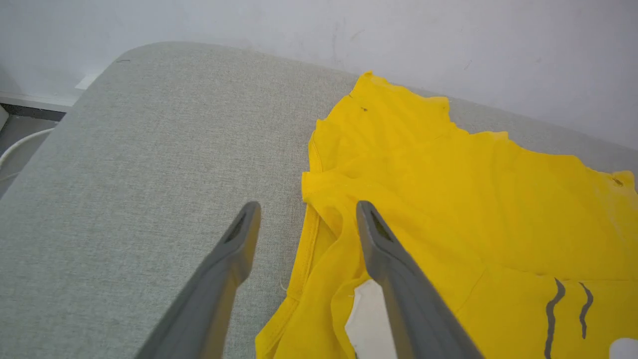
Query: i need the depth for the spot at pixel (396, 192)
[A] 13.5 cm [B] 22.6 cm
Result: [B] 22.6 cm
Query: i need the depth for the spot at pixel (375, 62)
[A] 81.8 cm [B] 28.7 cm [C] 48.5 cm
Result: [C] 48.5 cm
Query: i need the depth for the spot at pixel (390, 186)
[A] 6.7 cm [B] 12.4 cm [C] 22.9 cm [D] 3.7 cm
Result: [C] 22.9 cm
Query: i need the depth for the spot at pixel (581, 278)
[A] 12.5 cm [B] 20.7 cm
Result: [B] 20.7 cm
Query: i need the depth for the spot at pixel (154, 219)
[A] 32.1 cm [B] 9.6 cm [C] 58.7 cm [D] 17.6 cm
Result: [D] 17.6 cm
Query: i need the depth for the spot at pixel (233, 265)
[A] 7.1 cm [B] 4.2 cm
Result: [A] 7.1 cm
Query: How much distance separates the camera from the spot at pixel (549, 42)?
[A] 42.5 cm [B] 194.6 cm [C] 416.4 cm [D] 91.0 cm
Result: [A] 42.5 cm
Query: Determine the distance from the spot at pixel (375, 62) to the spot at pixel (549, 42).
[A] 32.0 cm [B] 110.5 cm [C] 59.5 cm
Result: [A] 32.0 cm
